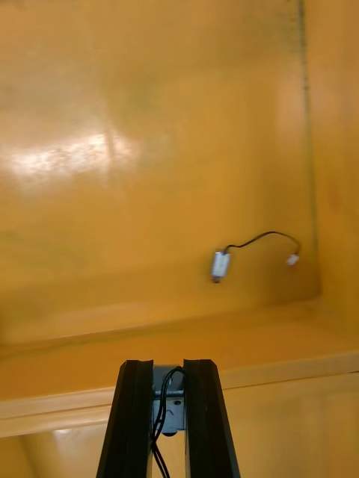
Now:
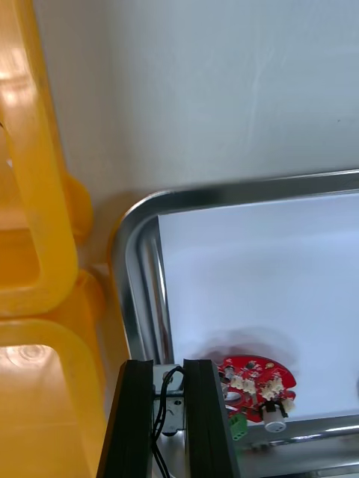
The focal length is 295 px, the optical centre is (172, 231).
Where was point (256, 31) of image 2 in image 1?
out of view
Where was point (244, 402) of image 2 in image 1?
out of view
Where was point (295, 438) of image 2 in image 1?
out of view
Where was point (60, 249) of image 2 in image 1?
out of view
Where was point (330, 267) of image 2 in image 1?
out of view
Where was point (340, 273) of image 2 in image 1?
out of view
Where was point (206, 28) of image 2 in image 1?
out of view
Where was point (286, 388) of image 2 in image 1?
out of view
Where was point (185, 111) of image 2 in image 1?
out of view
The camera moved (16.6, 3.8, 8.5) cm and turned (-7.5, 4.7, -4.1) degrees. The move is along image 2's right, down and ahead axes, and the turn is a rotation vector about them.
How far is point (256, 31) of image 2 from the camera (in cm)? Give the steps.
Same point in image 1: out of view, so can't triangulate
Estimated depth ≈ 15.3 cm
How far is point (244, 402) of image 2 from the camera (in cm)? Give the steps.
Same point in image 1: out of view, so can't triangulate
Estimated depth ≈ 23.8 cm
